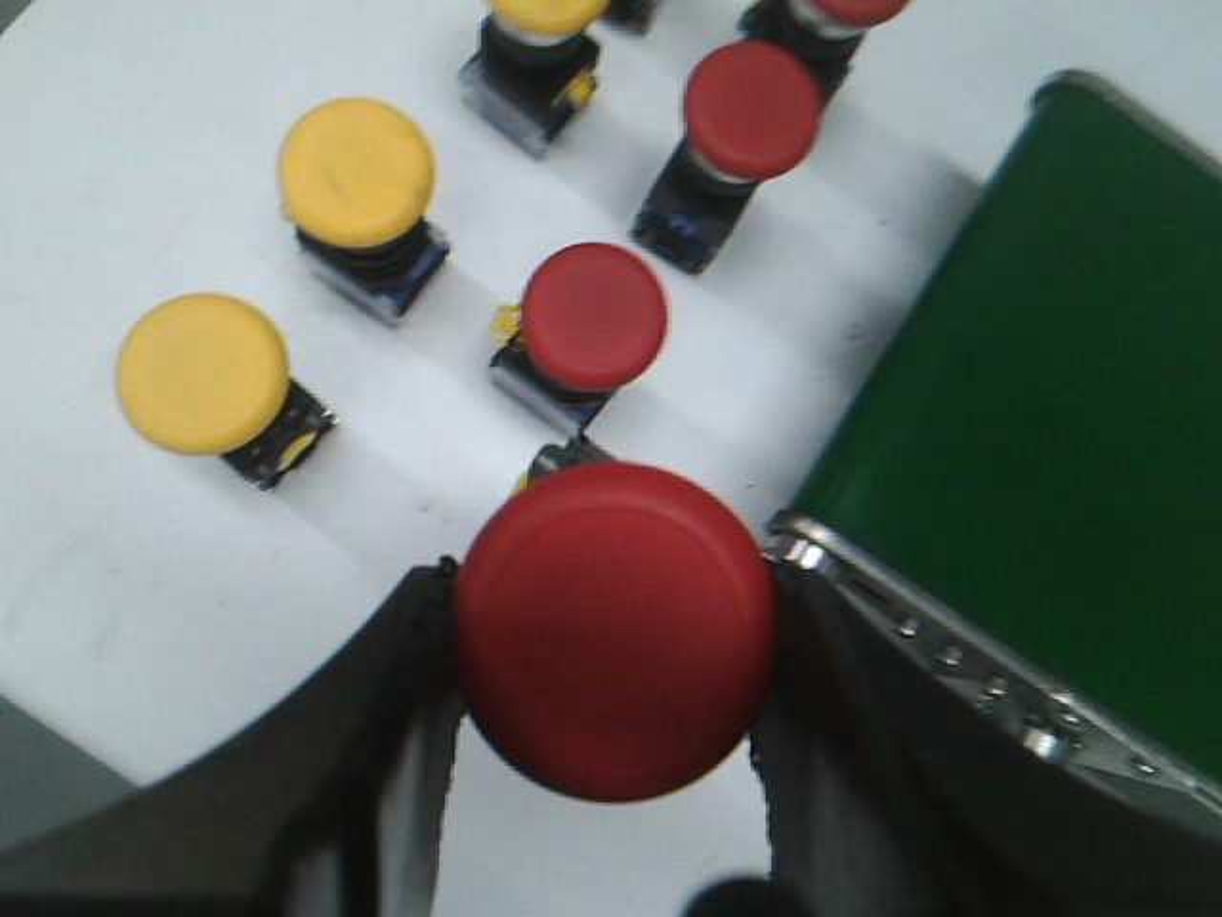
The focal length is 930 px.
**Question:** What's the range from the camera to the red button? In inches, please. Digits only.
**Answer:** 4.4

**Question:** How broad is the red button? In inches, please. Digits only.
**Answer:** 1.5

